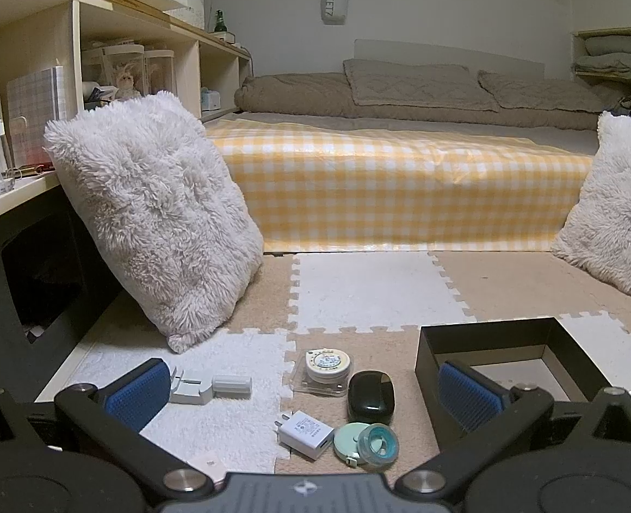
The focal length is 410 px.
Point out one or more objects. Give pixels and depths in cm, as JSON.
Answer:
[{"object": "white USB charger", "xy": [305, 434], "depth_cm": 37.9}, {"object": "white clip-like gadget", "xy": [191, 390], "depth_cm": 44.5}, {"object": "glossy black pebble-shaped case", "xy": [371, 397], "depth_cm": 42.0}, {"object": "mint tape measure", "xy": [352, 442], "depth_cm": 37.8}, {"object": "teal tape roll", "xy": [379, 440], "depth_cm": 37.8}, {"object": "floor mat", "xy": [360, 290], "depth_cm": 71.0}]

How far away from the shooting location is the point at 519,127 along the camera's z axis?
1.779m

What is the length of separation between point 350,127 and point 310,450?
1.461 metres

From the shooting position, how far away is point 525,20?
6.179 feet

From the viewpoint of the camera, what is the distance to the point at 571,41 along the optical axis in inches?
74.74

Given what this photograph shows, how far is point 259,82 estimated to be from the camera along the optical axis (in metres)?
1.797

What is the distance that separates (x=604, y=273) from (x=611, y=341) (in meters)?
0.235

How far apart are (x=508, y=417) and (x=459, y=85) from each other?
214.8 centimetres

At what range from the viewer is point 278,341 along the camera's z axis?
1.872ft

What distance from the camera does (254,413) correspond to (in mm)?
435

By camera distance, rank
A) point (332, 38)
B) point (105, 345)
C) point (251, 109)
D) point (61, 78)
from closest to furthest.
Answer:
point (61, 78)
point (105, 345)
point (251, 109)
point (332, 38)

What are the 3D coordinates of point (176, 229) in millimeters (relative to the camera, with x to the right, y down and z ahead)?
(-189, -38, 529)

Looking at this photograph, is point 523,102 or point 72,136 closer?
point 72,136

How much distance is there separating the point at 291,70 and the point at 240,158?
151.0 cm

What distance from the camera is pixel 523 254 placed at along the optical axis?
0.837 m

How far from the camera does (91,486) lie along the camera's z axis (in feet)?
0.167

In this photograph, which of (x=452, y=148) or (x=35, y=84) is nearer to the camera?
(x=35, y=84)

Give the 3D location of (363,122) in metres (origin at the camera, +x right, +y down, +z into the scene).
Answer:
(0.216, -0.597, 1.727)
